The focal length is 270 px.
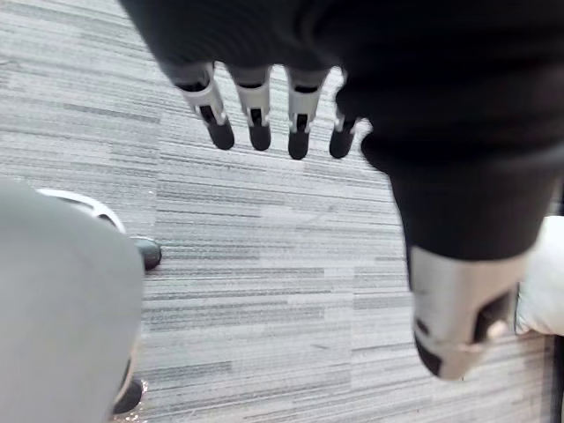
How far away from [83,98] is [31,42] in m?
0.125

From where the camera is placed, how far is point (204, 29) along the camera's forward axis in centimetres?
9.8

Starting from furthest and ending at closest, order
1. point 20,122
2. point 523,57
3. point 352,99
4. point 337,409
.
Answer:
point 337,409 > point 20,122 > point 352,99 > point 523,57

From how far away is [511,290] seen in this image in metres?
0.104

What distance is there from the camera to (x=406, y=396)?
2.235 feet

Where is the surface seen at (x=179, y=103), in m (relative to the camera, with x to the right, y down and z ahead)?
(-0.221, -0.234, 0.538)

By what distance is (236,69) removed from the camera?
0.123m

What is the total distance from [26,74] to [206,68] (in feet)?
1.797

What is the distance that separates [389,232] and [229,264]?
41.3cm

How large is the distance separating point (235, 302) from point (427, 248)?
52.2cm

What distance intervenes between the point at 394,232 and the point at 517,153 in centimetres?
68.1

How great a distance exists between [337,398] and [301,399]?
9.2cm

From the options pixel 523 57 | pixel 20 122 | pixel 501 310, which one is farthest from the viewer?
pixel 20 122

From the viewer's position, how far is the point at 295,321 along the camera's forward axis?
592mm

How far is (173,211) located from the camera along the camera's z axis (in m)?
0.523

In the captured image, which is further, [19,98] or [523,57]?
[19,98]

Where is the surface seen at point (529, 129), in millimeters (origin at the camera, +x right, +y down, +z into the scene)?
(48, -18, 53)

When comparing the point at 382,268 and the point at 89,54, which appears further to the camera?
the point at 382,268

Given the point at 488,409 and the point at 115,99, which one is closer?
the point at 115,99

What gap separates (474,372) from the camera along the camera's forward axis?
2.502 feet

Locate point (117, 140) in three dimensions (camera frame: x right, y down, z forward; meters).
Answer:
(-0.320, -0.148, 0.498)

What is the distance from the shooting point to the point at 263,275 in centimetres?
57.5

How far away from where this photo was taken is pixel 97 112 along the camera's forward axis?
48.8 cm
